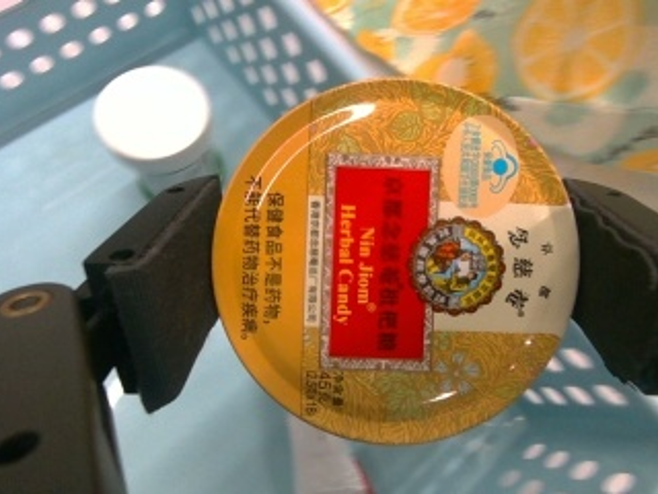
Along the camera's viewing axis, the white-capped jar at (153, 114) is 0.171 m out.
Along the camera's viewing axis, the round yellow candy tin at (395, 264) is 0.077 m out.
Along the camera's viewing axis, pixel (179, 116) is 0.171 m out.
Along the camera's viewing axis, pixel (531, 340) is 0.076 m out.
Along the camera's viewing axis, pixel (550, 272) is 0.075 m out.
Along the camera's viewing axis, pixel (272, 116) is 0.228 m out.
